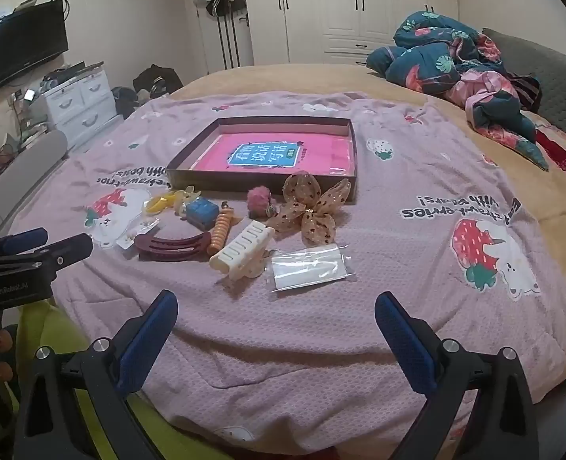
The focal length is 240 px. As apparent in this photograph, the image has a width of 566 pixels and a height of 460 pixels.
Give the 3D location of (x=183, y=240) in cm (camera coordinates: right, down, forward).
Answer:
(-12.4, 1.4, 28.3)

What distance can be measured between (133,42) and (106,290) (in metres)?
2.662

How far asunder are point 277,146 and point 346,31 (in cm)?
247.3

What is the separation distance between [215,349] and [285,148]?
0.369m

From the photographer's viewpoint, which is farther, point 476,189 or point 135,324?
point 476,189

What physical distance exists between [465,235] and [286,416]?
0.296 m

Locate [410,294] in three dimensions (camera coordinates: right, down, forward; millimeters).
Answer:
(128, 65, 213)

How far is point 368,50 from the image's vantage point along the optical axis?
195.8 cm

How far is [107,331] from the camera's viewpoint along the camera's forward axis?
0.206 metres

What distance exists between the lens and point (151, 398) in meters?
0.162

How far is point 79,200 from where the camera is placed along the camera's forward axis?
386mm

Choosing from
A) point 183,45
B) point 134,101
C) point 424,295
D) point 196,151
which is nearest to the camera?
point 424,295

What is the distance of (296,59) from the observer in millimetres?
2178

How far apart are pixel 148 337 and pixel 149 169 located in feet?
1.473

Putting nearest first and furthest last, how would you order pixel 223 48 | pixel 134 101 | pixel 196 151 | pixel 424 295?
pixel 424 295
pixel 196 151
pixel 134 101
pixel 223 48

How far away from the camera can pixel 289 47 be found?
6.865ft

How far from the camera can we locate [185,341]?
0.663 feet

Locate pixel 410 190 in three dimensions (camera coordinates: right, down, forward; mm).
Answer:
(197, -60, 334)

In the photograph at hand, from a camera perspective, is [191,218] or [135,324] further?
[191,218]

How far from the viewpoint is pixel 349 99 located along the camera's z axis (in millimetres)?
632

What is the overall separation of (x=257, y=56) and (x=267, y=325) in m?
2.858

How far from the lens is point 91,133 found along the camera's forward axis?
1120 millimetres
